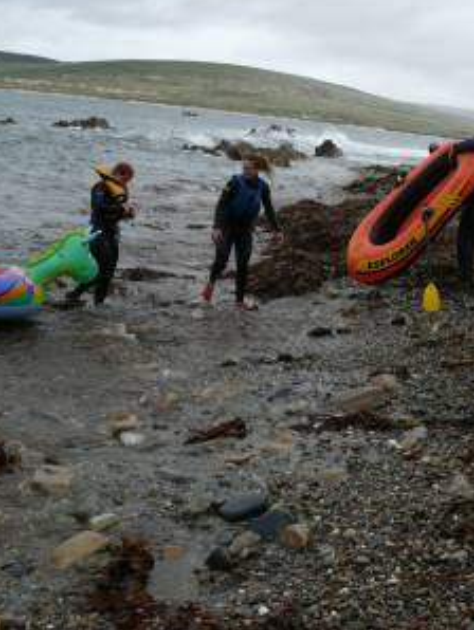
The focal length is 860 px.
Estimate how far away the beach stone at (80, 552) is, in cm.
555.5
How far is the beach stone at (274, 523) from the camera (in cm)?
573.4
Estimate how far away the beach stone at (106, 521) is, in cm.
596.1
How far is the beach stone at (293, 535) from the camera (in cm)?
546.9
